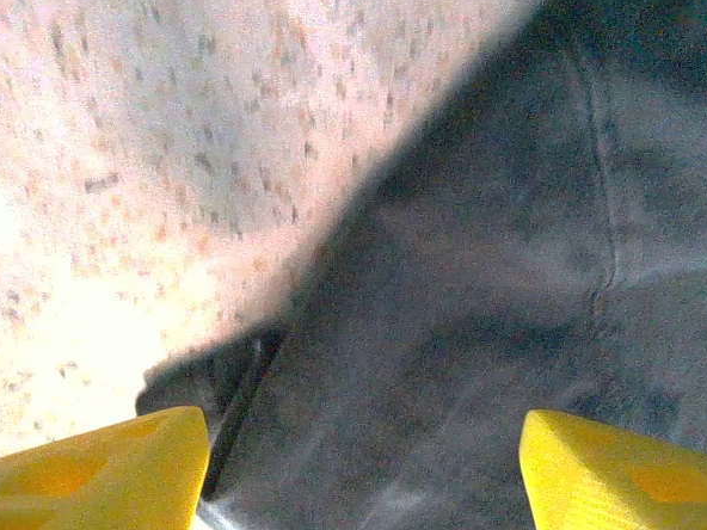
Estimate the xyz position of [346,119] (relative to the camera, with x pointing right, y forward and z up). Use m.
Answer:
(-0.002, 0.117, 0.037)

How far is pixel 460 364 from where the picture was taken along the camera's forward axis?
151mm

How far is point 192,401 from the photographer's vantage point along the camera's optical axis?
13.8 centimetres

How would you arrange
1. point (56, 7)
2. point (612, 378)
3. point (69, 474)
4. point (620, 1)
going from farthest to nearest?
point (612, 378), point (620, 1), point (56, 7), point (69, 474)

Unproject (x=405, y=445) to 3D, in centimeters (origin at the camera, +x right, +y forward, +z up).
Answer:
(1.7, 15.6, -6.1)

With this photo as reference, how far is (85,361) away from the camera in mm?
129

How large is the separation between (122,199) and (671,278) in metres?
0.17

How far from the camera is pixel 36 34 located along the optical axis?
9.4 cm

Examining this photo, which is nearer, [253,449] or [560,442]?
[560,442]

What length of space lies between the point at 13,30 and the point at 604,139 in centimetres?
14.3

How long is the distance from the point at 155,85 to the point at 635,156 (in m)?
0.13

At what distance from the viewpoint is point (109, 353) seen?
0.13 metres

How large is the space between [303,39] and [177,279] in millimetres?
69

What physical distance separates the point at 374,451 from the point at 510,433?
50 millimetres

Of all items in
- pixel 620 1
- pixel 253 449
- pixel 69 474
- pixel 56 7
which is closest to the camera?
pixel 69 474

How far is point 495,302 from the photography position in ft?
0.48

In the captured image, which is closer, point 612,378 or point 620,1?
point 620,1

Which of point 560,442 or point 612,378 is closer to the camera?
point 560,442

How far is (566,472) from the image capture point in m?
0.07

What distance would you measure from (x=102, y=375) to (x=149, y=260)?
39 millimetres

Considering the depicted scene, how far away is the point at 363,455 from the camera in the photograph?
153mm

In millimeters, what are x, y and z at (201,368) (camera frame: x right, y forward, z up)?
(-46, 139, -31)

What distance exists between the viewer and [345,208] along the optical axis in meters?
0.13
